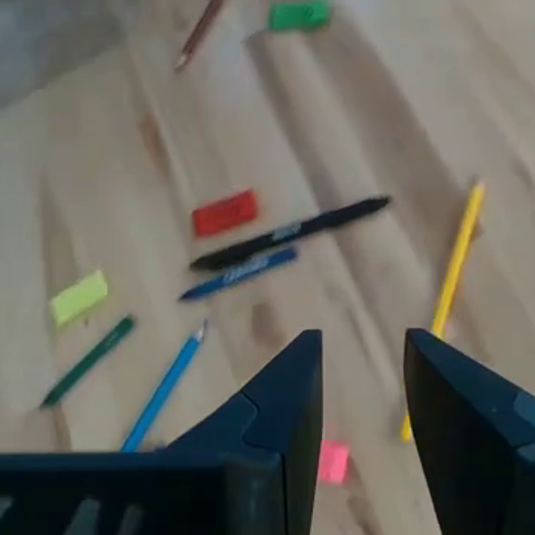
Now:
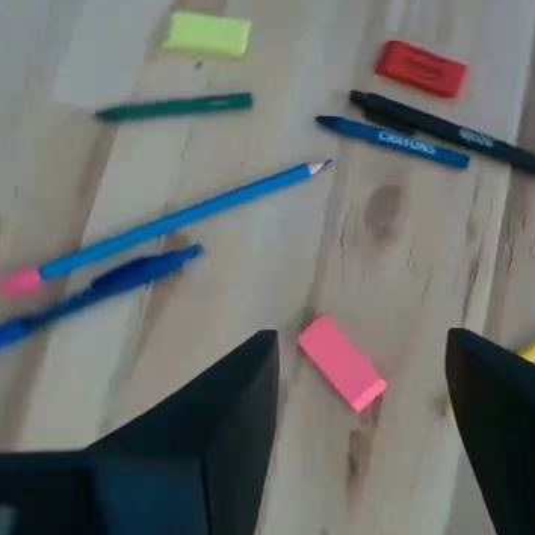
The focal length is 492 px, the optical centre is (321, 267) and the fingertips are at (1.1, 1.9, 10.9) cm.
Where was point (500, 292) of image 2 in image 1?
[379, 316]
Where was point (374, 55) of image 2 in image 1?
[190, 227]
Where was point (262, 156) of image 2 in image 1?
[162, 349]
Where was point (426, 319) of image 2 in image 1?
[342, 376]
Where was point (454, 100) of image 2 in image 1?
[258, 217]
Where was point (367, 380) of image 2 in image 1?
[331, 456]
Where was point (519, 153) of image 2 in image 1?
[323, 218]
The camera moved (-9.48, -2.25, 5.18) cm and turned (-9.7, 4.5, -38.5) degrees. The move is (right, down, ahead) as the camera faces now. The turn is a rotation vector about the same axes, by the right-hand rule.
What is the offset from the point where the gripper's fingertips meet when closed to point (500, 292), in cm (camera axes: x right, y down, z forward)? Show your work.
Match in image 1: (379, 316)
Lens distortion: small
With the camera's turn undone = (379, 316) rotated by (9.7, -4.5, 38.5) degrees = (327, 251)
Shift in x = 327 − 500 = -173 px
Pixels from centre = 327 − 321 = 6 px
Depth = (focal length × move right − pixels from centre × move ahead) / shift = (492 × (-9.48) − 6 × 5.18) / (-173) = (-4664.16 − 31.08) / (-173) = -4695.24 / (-173) = 27.1 cm
Right of the camera = (x − centre x) × depth / focal length = (500 − 321) × 27.1 / 492 = 9.9 cm
Down from the camera = (y − centre y) × depth / focal length = (292 − 267) × 27.1 / 492 = 1.4 cm
Offset = (right, down, depth) − fingertips = (9.9, 1.4, 27.1) − (1.1, 1.9, 10.9) = (8.8, -0.5, 16.2) cm
Between the fingers? no
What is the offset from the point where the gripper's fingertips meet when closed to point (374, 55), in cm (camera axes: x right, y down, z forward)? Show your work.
Match in image 1: (190, 227)
Lens distortion: small
With the camera's turn undone = (190, 227) rotated by (9.7, -4.5, 38.5) degrees = (229, 54)
Shift in x = 229 − 374 = -145 px
Pixels from centre = 229 − 321 = -92 px
Depth = (focal length × move right − pixels from centre × move ahead) / shift = (492 × (-9.48) − (-92) × 5.18) / (-145) = (-4664.16 − (-476.56)) / (-145) = -4187.6 / (-145) = 28.9 cm
Right of the camera = (x − centre x) × depth / focal length = (374 − 321) × 28.9 / 492 = 3.1 cm
Down from the camera = (y − centre y) × depth / focal length = (55 − 267) × 28.9 / 492 = -12.5 cm
Offset = (right, down, depth) − fingertips = (3.1, -12.5, 28.9) − (1.1, 1.9, 10.9) = (2.0, -14.4, 18.0) cm
Between the fingers? no
